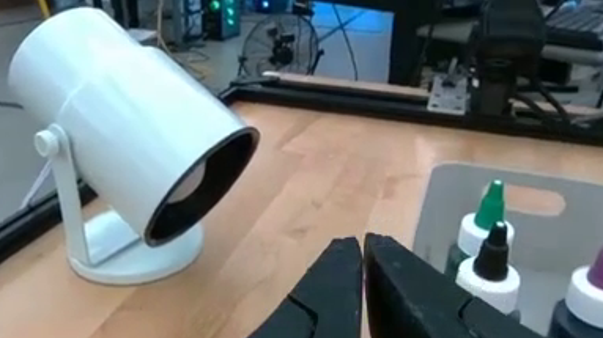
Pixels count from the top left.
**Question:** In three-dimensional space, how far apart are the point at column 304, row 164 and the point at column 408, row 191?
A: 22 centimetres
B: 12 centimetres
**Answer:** B: 12 centimetres

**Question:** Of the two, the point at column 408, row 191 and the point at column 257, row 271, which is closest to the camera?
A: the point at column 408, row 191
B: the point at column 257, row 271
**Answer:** B: the point at column 257, row 271

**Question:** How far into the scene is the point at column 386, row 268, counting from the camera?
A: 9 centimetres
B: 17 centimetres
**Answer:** A: 9 centimetres

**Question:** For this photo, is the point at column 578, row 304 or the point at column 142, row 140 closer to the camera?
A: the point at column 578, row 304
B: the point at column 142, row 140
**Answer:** A: the point at column 578, row 304

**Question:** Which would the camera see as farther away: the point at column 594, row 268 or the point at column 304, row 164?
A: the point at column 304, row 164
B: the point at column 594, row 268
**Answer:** A: the point at column 304, row 164

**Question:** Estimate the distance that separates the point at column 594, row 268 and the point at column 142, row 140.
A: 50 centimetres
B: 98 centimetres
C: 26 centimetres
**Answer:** C: 26 centimetres

